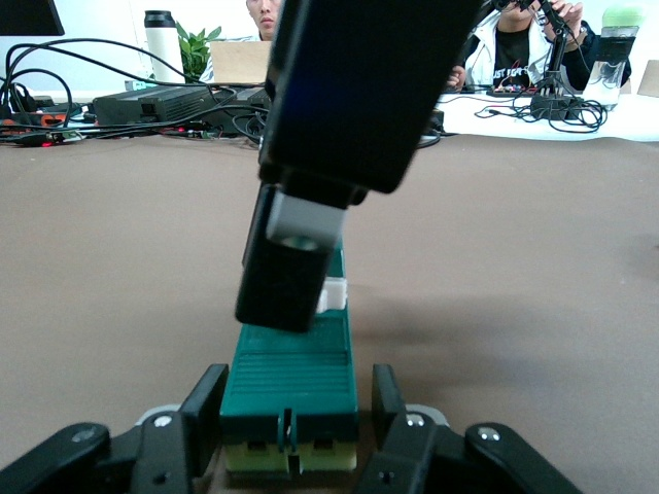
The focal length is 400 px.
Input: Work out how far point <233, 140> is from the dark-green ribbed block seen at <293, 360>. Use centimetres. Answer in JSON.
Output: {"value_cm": 51.3}
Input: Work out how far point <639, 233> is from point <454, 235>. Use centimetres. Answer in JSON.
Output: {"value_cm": 14.5}
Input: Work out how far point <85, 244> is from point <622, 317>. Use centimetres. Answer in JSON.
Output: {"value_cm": 35.0}
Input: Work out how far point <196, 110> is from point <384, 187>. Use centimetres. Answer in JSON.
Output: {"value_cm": 68.3}
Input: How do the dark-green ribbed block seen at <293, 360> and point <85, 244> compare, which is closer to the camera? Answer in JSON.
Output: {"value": "dark-green ribbed block seen at <293, 360>"}
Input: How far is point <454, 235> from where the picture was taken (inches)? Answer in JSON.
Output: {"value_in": 12.0}
